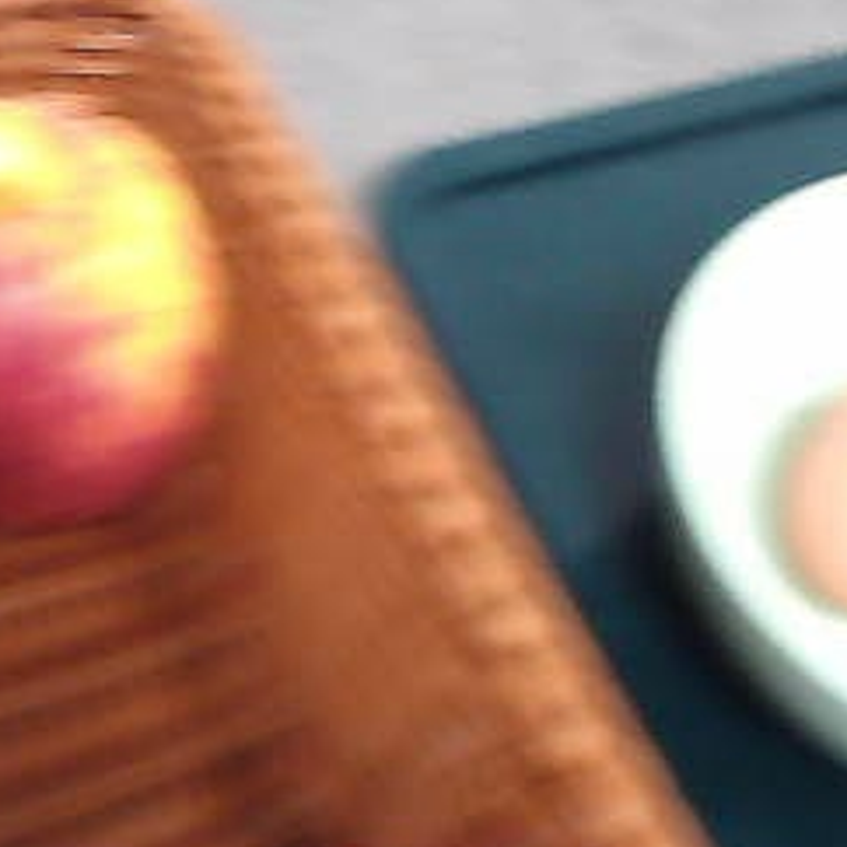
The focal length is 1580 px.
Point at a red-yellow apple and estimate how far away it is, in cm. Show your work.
Position in the image: (1, 260)
Endpoints: (1, 99), (1, 523)
Apparent size = 523 - 99 = 424 px
Physical size ≈ 7.5 cm
Distance = focal length · physical size / apparent size = 1580 · 7.5 / 424 = 27.9 cm
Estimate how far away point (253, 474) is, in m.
0.307
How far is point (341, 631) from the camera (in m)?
0.287
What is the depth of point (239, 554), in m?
0.312
